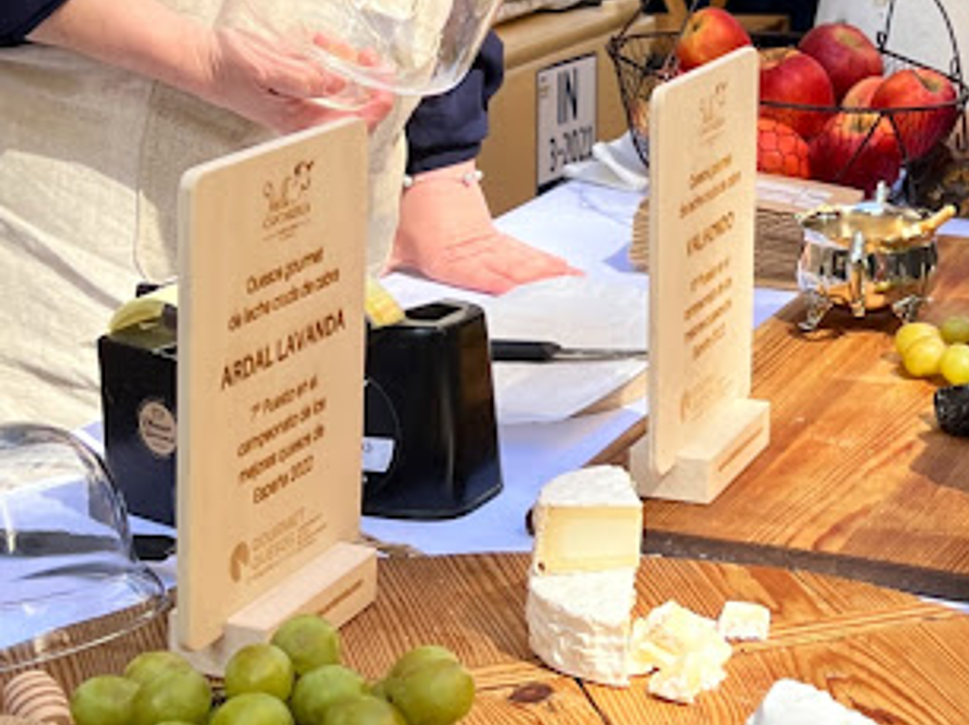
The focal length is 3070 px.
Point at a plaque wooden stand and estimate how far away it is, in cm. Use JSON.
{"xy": [701, 286], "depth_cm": 136.6}
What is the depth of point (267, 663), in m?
1.019
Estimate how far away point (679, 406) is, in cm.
137.2
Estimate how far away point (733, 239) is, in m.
1.405
